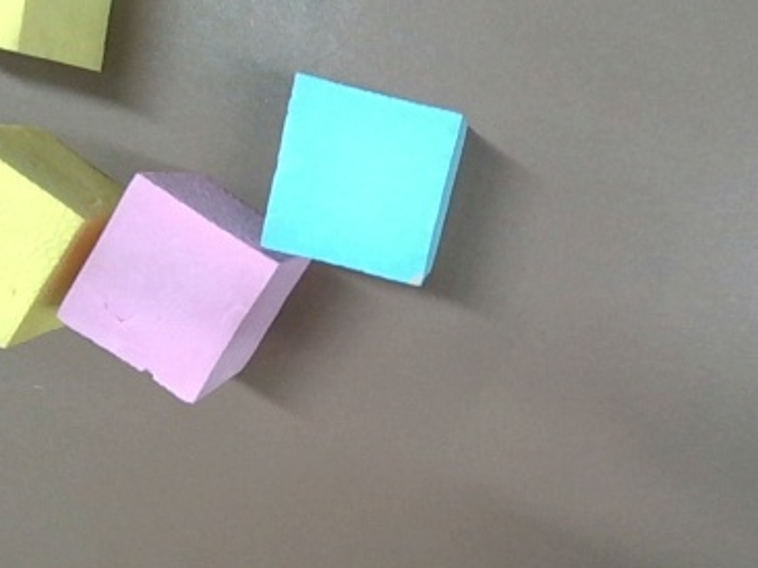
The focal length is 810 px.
How wide does the light blue block at (x=365, y=177) measure? Tell me briefly.
About 0.061 m, judging by the image.
What's the camera's distance to the pink block at (x=181, y=285)? Answer in a sentence.
I'd estimate 0.288 m.
How far would I have to move to get from the light blue block at (x=365, y=177) to the pink block at (x=181, y=285) in a straight line? Tell me briefly.
About 0.077 m, straight-line.
